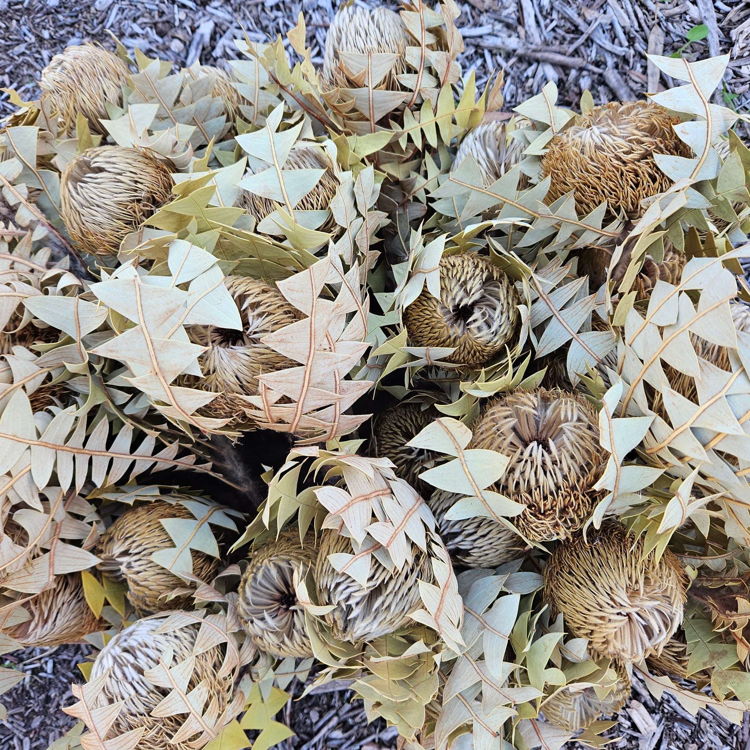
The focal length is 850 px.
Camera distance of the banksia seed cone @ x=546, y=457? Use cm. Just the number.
47.3

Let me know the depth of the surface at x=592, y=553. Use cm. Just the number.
50.7

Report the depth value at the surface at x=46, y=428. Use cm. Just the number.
53.9

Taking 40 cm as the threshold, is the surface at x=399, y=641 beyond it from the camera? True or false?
True.

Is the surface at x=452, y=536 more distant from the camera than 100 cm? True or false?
False.

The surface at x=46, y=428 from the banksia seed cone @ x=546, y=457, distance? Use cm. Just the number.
31.0

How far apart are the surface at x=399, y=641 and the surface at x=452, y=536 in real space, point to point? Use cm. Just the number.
7.3

